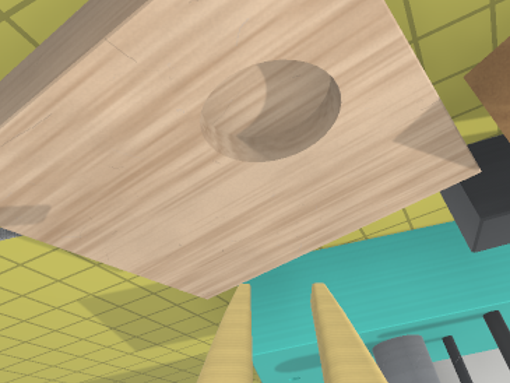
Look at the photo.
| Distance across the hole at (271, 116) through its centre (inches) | 1.5 |
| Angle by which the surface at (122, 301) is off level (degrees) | 0 |
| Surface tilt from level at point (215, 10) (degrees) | 0 |
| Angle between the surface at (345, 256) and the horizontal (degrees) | 90 |
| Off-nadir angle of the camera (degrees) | 56 |
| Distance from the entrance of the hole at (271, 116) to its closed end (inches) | 0.4 |
